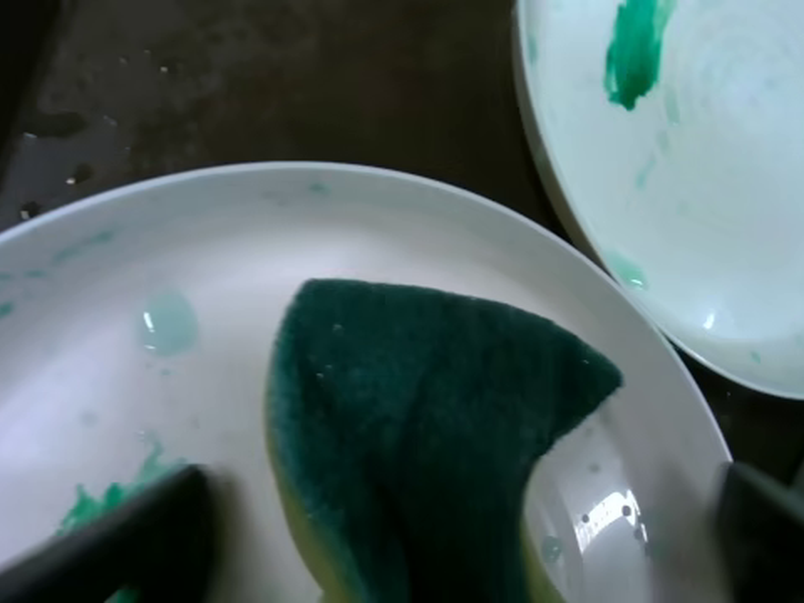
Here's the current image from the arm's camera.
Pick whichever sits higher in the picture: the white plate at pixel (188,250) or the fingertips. The white plate at pixel (188,250) is higher in the picture.
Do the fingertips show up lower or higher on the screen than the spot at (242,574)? In the 2D image, the fingertips appear higher than the spot at (242,574).
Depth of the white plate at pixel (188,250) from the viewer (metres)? The camera is 0.099 m from the white plate at pixel (188,250).
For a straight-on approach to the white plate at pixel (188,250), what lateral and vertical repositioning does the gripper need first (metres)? Go 0.050 m to the left and 0.037 m up.
